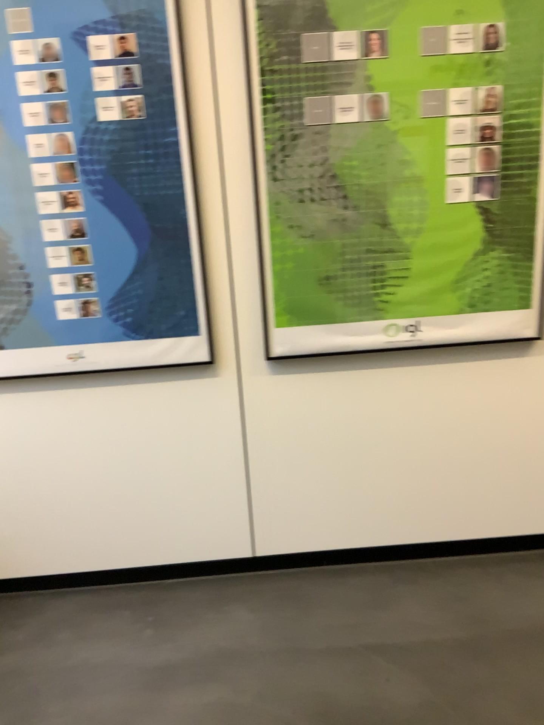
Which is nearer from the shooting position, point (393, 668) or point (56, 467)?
point (393, 668)

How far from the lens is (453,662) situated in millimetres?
1806

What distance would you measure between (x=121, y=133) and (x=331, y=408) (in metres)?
1.10

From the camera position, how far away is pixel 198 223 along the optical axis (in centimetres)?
187

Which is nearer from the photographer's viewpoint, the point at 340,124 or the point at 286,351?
the point at 340,124

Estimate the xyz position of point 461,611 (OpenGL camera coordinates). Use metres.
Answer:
(0.63, -0.85, -2.01)

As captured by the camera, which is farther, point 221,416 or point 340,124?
point 221,416

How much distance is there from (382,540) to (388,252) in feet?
3.54

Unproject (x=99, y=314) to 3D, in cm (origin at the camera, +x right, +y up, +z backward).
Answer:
(-55, 13, -193)

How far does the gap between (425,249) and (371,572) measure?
1184mm

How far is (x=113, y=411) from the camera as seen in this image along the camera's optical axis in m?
2.06

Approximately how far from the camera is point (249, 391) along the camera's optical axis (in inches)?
81.0

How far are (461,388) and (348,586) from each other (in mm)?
814

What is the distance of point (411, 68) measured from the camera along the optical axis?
1.76 metres

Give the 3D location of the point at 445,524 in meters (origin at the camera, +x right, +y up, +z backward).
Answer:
(0.64, -0.63, -2.24)

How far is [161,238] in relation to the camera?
187 centimetres

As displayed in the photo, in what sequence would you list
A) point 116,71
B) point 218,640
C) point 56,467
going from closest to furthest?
point 116,71 → point 218,640 → point 56,467

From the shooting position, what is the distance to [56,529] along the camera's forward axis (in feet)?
7.17

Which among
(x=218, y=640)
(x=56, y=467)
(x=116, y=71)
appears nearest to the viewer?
(x=116, y=71)

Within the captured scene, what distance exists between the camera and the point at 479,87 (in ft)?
5.82

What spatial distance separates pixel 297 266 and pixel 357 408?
54cm

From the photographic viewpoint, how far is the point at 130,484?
2.14m

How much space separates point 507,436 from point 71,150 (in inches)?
67.8
